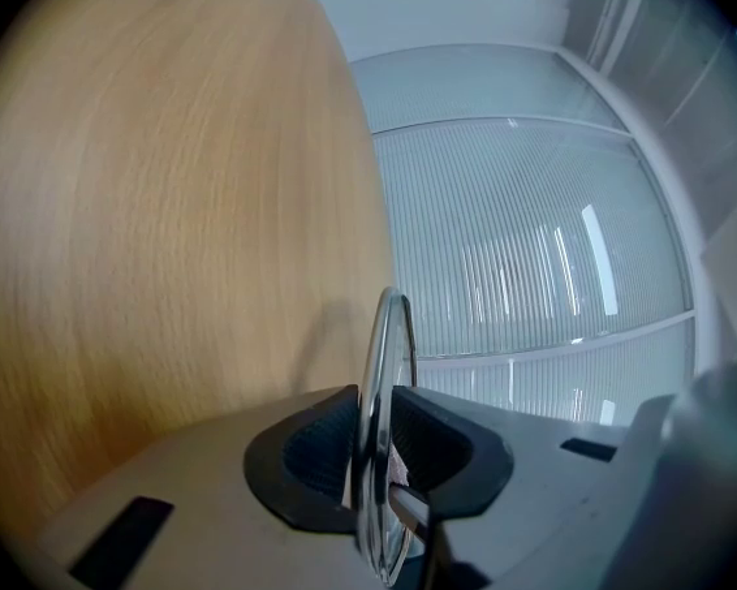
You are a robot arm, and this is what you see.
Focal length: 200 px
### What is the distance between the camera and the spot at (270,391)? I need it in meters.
around 0.101 m

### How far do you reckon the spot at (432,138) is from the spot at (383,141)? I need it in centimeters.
around 23.0 cm

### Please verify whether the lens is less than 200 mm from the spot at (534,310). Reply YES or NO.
NO

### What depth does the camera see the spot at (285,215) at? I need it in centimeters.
around 12.6 cm

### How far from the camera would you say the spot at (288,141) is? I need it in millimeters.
around 126 mm

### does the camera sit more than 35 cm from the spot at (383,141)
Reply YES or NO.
YES

